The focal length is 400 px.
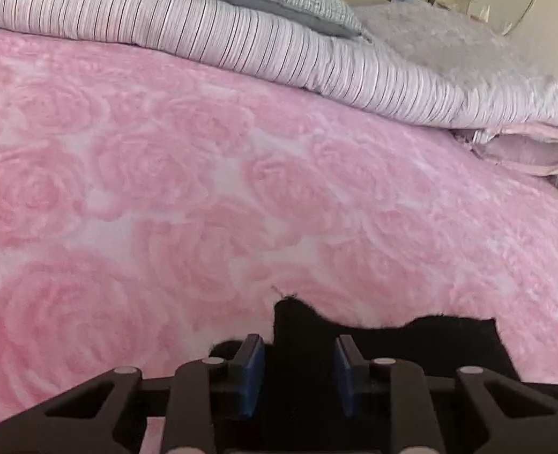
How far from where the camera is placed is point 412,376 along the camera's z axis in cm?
8.7

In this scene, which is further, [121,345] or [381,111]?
[381,111]

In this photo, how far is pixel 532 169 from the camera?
0.951 meters

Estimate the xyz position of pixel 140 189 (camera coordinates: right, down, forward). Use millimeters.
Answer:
(-121, -34, 332)

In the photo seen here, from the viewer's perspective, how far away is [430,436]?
0.062m

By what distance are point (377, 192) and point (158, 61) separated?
38.1 centimetres

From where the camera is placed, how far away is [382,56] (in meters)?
0.705

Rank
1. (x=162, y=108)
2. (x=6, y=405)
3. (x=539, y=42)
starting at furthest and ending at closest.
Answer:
1. (x=539, y=42)
2. (x=162, y=108)
3. (x=6, y=405)

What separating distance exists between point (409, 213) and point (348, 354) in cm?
41.2

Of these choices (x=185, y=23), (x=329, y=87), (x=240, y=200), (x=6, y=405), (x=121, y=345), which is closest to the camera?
(x=6, y=405)

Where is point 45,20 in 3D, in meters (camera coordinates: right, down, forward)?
(-0.370, -0.327, 0.487)

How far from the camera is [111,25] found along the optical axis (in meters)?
0.529

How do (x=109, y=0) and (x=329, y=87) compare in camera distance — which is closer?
(x=109, y=0)

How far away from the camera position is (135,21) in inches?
21.10

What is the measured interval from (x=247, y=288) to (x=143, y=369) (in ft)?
0.350

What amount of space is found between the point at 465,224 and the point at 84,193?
0.492m

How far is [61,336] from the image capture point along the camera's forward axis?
198 mm

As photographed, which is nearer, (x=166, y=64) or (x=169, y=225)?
(x=169, y=225)

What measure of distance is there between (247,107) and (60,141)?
0.915 feet

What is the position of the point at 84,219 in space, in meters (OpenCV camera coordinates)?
(-0.148, -0.007, 0.279)

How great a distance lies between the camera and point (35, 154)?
1.017 ft

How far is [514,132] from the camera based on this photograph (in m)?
0.863

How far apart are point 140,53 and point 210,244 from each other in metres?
0.413
